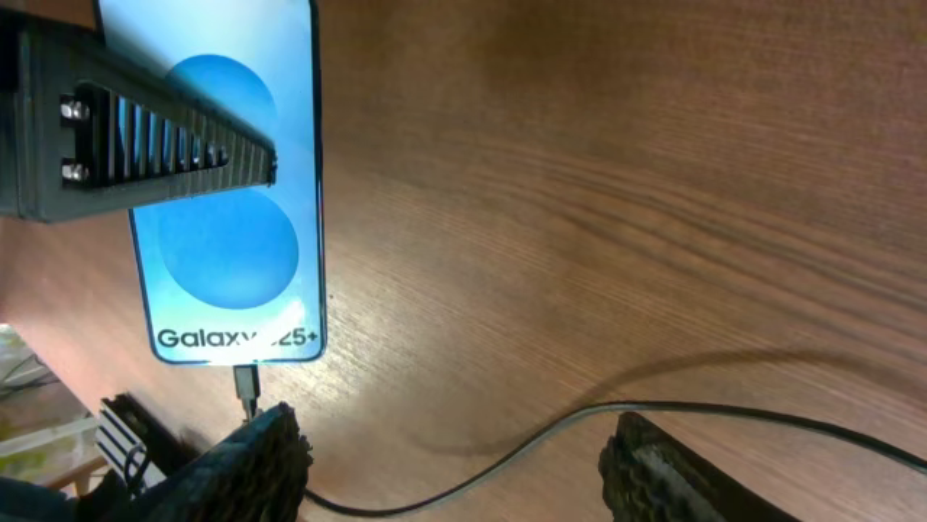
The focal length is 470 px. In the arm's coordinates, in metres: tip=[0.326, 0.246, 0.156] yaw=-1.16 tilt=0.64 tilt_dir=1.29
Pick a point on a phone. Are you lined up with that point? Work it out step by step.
Phone: pixel (229, 251)
Spot straight below the gripper: (622, 317)
Gap right in the picture ≈ -0.136 m
Gap up in the picture ≈ 0.033 m
Picture right, in the arm's axes = (cos(yaw), sin(yaw)) = (cos(-1.16), sin(-1.16)) = (0.399, -0.917)
Picture up, in the arm's axes = (-sin(yaw), cos(yaw)) = (0.917, 0.399)
Move = gap right × picture right + gap up × picture up = -0.136 × (0.399, -0.917) + 0.033 × (0.917, 0.399) = (-0.024, 0.138) m
Goal = tip + move = (0.326, 0.246) + (-0.024, 0.138) = (0.302, 0.384) m
Distance to move = √((-0.024)² + 0.138²) = 0.140 m
Lined up (within 0.02 m)? 0.140 ≥ 0.02, so no
